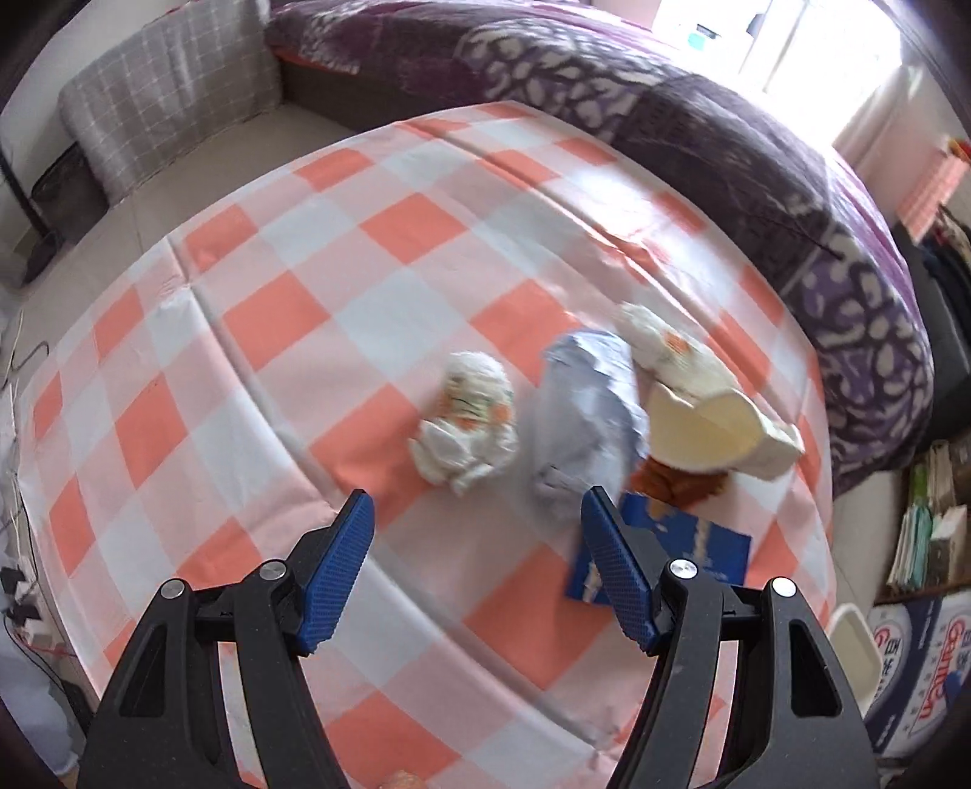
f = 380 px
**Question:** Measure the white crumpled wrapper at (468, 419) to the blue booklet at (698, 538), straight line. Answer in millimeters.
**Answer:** 132 millimeters

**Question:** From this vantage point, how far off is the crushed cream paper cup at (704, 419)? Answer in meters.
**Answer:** 0.152 meters

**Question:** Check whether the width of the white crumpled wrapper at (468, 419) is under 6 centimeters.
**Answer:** yes

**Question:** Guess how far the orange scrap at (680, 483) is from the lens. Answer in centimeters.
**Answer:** 16.8 centimeters

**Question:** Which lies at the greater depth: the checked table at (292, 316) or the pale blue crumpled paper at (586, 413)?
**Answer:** the checked table

